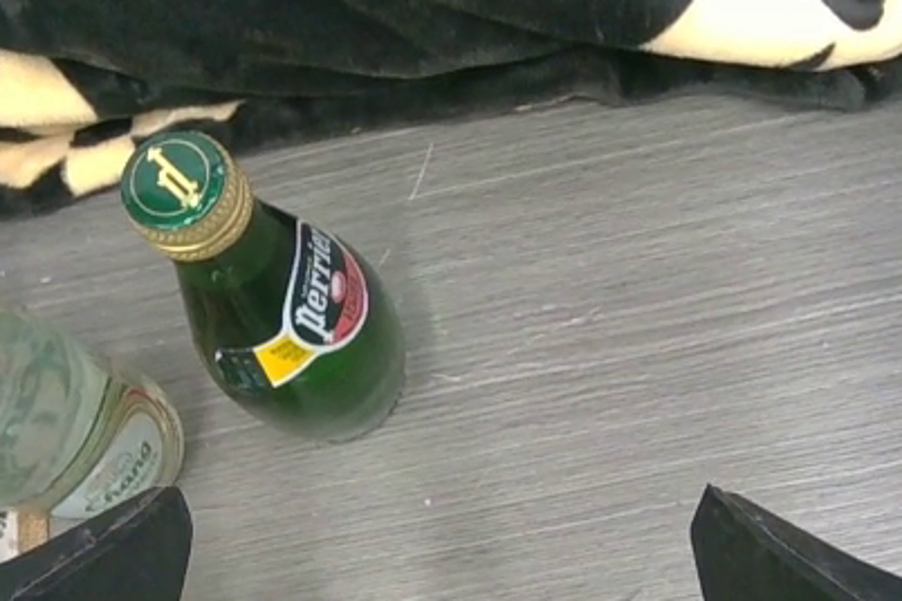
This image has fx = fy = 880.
deeper object, the green-and-gold cap @ (x=185, y=191) vs the bottle @ (x=290, y=312) = the bottle
the green-and-gold cap @ (x=185, y=191) breadth = 2.9 cm
d(the green-and-gold cap @ (x=185, y=191), the bottle @ (x=290, y=312)) = 5.9 cm
